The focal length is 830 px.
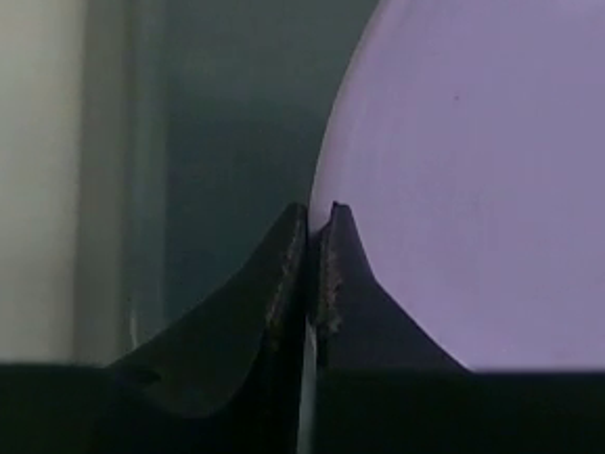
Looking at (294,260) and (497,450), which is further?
(294,260)

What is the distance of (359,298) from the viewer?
101mm

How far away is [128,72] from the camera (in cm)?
34.7

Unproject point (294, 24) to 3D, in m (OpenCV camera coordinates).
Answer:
(-0.006, -0.142, 0.565)

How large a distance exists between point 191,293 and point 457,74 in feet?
1.234

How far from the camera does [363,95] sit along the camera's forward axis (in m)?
0.143

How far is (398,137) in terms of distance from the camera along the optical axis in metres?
0.152

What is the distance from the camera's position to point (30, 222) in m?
0.458

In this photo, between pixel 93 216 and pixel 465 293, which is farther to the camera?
pixel 93 216

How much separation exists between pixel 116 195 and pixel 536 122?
0.741ft

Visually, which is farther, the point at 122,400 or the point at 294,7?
the point at 294,7

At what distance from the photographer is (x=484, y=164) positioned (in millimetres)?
162

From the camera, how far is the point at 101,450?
0.121ft

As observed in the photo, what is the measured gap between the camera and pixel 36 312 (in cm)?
45.6

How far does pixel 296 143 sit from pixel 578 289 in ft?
1.253

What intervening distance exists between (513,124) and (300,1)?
43.6cm

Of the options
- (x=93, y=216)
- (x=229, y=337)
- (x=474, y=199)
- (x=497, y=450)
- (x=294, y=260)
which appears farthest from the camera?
(x=93, y=216)

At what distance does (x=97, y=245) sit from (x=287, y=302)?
0.303 m

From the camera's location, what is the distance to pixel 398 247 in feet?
0.544

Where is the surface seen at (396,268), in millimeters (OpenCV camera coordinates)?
(19, 8, 168)

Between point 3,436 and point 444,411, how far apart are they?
1.8 centimetres

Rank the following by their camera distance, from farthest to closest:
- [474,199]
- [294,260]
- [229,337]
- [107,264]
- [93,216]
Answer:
[93,216]
[107,264]
[474,199]
[294,260]
[229,337]

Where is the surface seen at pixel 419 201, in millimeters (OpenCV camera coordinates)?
(23, -5, 162)
